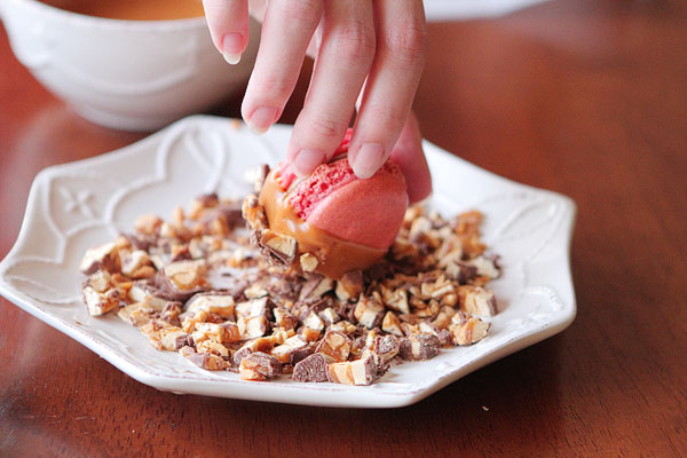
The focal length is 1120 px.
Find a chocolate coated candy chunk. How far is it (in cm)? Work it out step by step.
Location: (419, 347)
Edge pixels: (399, 352), (440, 344)
Apparent size = √((440 − 399)² + (352 − 344)²) = 42 px
Actual size ≈ 1.2 cm
Distance from the camera = focal length × actual size / apparent size = 1120 × 1.2 / 42 = 32.0 cm
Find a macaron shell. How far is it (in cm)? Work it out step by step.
Location: (364, 211)
Edge pixels: (309, 223), (407, 199)
Apparent size = √((407 − 309)² + (223 − 199)²) = 101 px
Actual size ≈ 3.1 cm
Distance from the camera = focal length × actual size / apparent size = 1120 × 3.1 / 101 = 34.4 cm
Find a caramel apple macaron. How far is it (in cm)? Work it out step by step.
Location: (329, 215)
Edge pixels: (249, 224), (407, 206)
Apparent size = √((407 − 249)² + (224 − 206)²) = 159 px
Actual size ≈ 5.0 cm
Distance from the camera = focal length × actual size / apparent size = 1120 × 5.0 / 159 = 35.2 cm
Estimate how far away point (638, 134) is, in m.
0.49
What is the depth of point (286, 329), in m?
0.34
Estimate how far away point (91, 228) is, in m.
0.40
